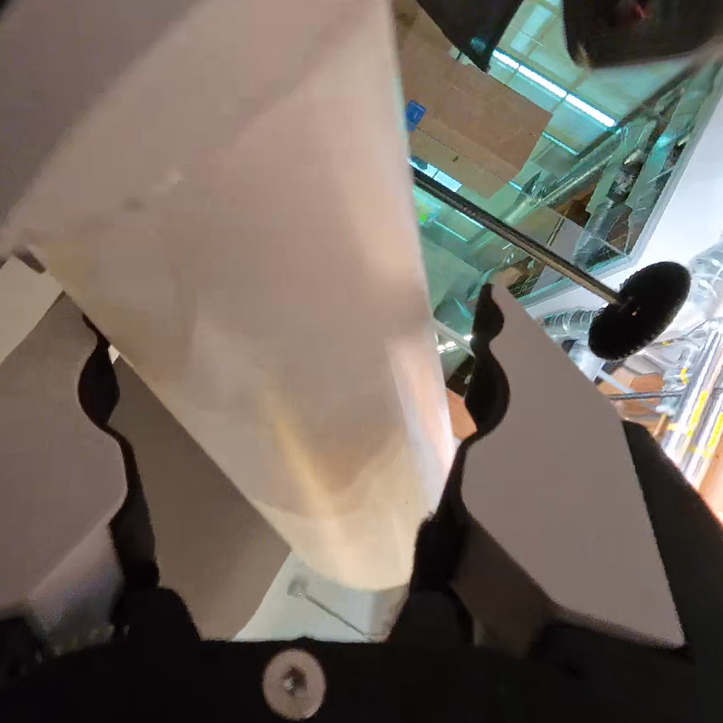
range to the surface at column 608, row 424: 4 inches
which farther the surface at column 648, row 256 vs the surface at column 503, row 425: the surface at column 648, row 256
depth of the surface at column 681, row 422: 116 inches
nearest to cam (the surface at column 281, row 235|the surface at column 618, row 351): the surface at column 281, row 235
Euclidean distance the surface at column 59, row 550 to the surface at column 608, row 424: 3 inches
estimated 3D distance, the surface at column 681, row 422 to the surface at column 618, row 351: 52 inches
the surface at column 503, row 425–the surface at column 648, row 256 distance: 147 inches
